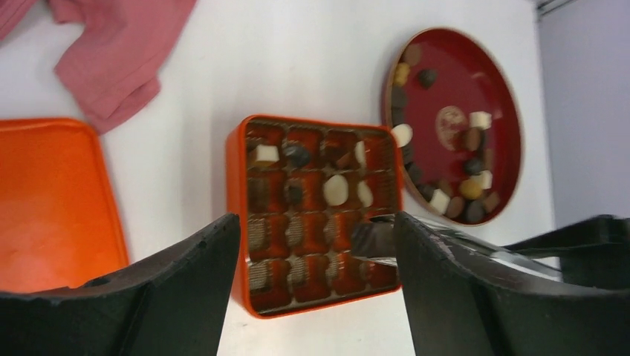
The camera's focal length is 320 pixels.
Which of the two, the surface at (472, 116) or the surface at (407, 176), is further from the camera?
Answer:
The surface at (472, 116).
From the camera's point of view, which is nearer: the surface at (437, 294) or the surface at (343, 293)?
Answer:
That would be the surface at (437, 294).
From the camera, how far is the surface at (481, 160) in millimetres? A rough figure will do.
Answer:
Depth: 499 millimetres.
